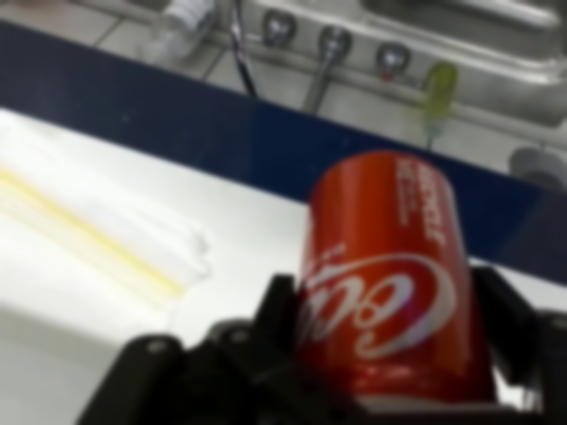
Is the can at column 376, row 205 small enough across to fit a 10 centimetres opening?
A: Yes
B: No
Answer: A
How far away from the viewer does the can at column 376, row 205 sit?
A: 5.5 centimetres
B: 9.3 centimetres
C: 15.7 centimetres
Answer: C
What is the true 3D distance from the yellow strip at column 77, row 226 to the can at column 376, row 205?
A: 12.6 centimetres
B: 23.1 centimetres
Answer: B
